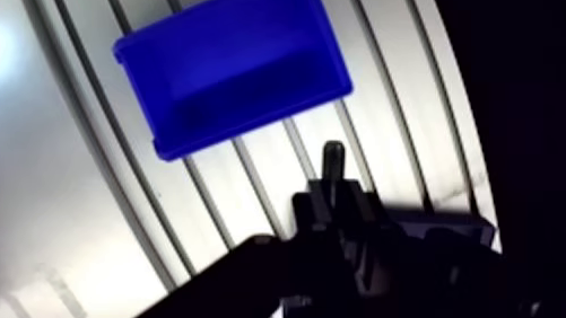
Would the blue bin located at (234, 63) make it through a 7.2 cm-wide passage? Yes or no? No.
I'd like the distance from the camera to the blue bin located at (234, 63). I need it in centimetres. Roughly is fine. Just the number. 38
